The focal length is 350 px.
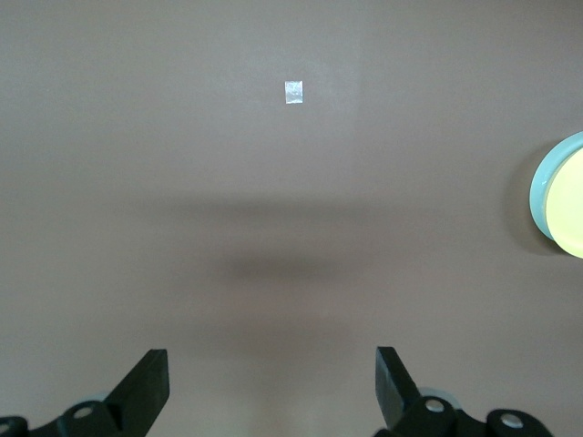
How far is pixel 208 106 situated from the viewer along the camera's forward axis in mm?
492

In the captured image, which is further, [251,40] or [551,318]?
[551,318]

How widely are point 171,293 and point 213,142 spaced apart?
251mm

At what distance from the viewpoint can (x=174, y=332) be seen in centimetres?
58.7

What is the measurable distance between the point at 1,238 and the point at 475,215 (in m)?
0.732

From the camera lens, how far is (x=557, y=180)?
1.659 ft

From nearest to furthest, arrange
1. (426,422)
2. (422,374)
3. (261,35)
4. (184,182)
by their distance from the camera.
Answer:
(426,422) < (261,35) < (184,182) < (422,374)

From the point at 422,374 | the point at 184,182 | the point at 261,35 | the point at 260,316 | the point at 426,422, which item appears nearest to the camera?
the point at 426,422

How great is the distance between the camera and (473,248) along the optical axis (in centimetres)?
56.0

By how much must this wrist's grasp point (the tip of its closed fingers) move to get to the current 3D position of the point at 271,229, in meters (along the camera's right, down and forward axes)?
(-0.024, -0.051, 0.379)

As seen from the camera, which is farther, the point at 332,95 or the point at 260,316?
the point at 260,316

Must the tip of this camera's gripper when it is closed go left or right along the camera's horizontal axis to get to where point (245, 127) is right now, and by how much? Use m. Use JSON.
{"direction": "left", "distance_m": 0.059}

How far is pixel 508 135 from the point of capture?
0.514 meters

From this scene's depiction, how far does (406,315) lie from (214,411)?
1.254ft

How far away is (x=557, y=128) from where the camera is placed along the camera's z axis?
20.19 inches

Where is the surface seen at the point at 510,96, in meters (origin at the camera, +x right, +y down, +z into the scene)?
(0.308, -0.180, 0.499)

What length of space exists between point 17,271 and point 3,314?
0.275 ft

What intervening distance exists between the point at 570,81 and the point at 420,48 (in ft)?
0.729

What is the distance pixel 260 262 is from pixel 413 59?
36.8 centimetres

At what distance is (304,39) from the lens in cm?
47.3

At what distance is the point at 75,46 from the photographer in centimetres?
46.8

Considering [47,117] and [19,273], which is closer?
[47,117]

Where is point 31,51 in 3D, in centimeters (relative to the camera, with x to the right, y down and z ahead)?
(-35.2, -22.9, 46.9)

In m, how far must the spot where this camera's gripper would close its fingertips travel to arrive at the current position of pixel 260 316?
0.430

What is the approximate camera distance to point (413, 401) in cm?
11.1

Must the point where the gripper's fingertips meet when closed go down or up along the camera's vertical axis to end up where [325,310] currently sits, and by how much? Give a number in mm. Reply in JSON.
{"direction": "down", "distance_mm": 84}

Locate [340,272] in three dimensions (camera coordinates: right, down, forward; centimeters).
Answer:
(7.3, 8.0, 56.5)
